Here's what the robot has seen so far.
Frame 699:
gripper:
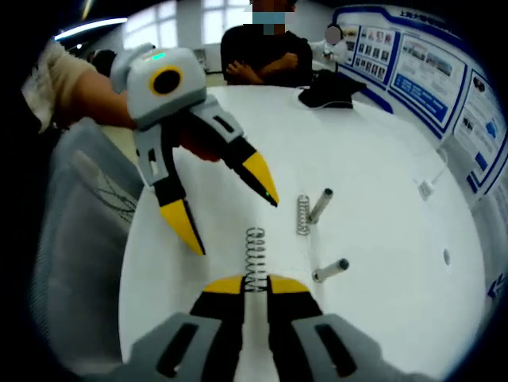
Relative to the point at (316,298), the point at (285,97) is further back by 31.4 cm.
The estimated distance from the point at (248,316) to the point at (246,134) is 30.6 cm.
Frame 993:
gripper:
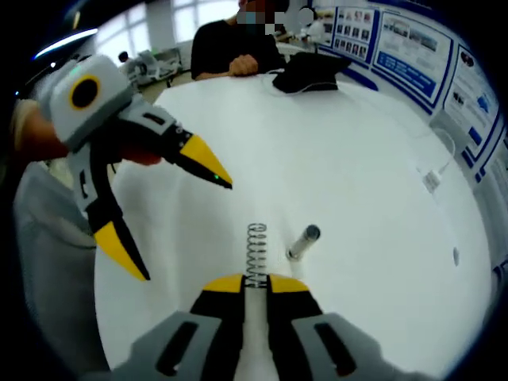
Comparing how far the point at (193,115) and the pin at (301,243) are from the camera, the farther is the point at (193,115).
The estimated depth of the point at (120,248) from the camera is 7.8 cm.
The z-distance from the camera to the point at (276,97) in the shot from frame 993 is 34.4 cm.
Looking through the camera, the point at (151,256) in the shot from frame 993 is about 14.5 cm away.
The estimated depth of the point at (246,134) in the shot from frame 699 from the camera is 31.8 cm.
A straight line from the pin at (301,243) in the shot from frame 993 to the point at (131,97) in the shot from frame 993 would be 19.3 cm long.
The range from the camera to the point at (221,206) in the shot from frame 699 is 21.5 cm.
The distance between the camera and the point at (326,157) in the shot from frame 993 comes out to 22.9 cm.
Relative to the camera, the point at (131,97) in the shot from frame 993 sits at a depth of 10.0 cm.
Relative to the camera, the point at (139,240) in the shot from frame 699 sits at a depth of 17.8 cm.
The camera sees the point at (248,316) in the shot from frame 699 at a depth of 13.8 cm.
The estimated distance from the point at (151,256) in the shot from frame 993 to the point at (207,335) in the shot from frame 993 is 14.0 cm.
